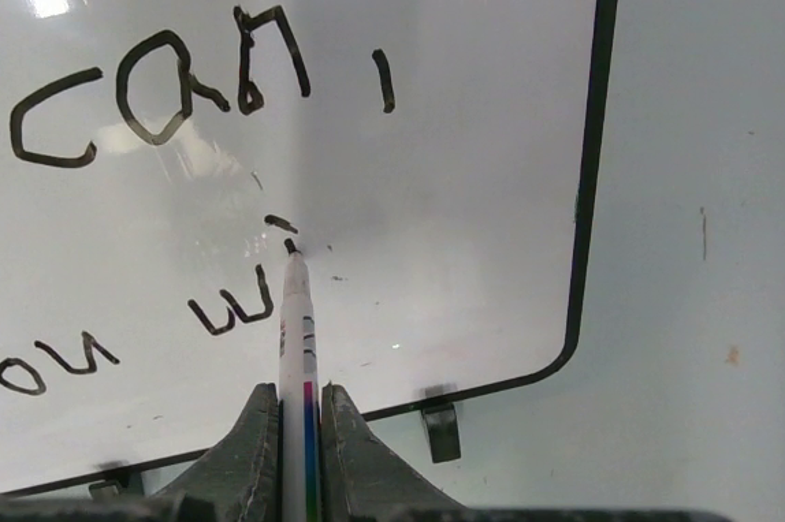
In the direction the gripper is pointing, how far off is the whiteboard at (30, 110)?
That'd be 6.8 cm.

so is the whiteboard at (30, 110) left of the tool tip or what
Yes

